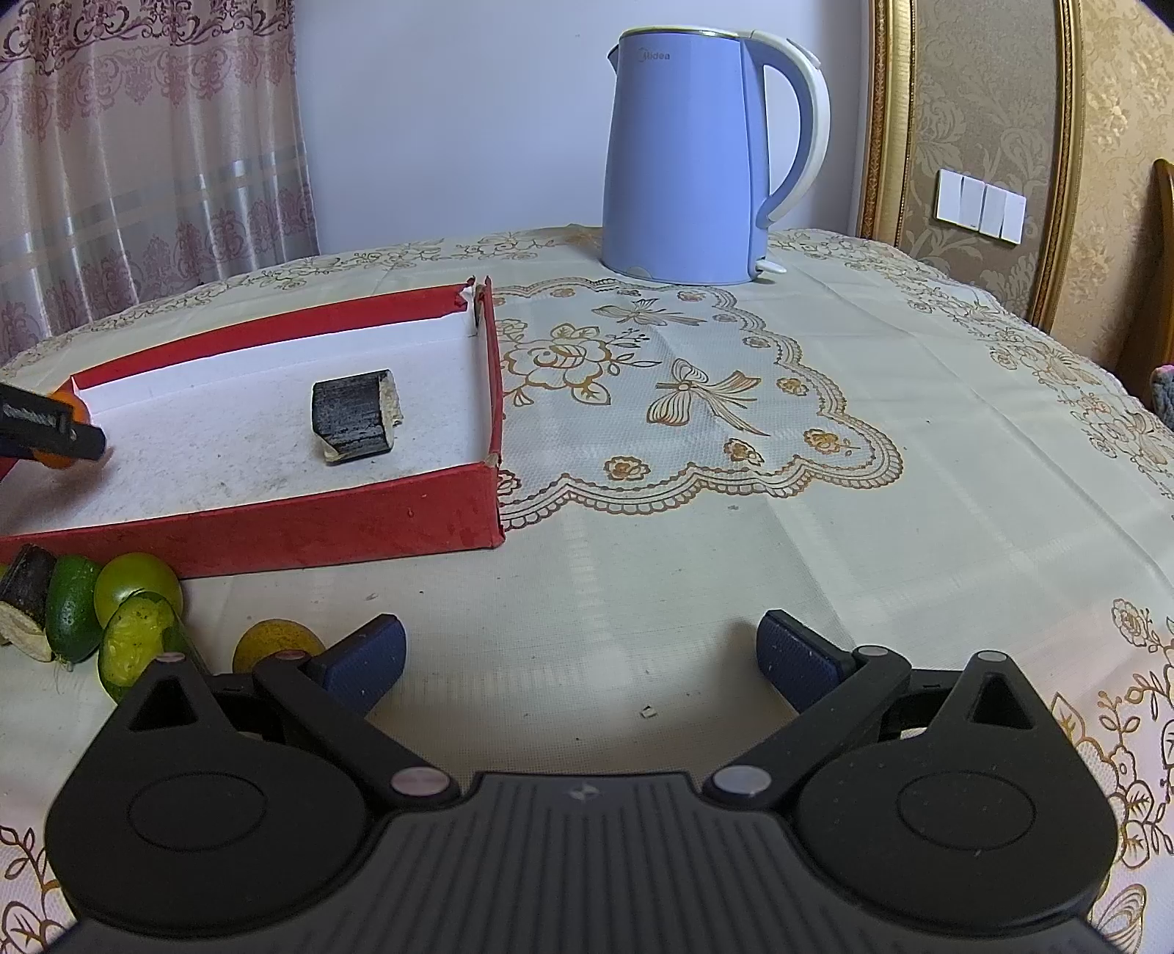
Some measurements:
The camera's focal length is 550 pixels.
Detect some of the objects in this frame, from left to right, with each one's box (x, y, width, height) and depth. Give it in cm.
- red and white box: [0, 279, 504, 299], 22.5 cm
- green round fruit: [94, 553, 89, 74], 13.2 cm
- green round fruit: [98, 591, 108, 111], 11.3 cm
- brown round fruit: [232, 619, 93, 55], 12.5 cm
- blue electric kettle: [602, 26, 228, 258], 39.7 cm
- white wall switch: [936, 169, 27, 55], 63.7 cm
- white wall switch: [958, 176, 27, 54], 62.3 cm
- white wall switch: [979, 185, 29, 53], 60.9 cm
- white wall switch: [999, 192, 28, 52], 60.7 cm

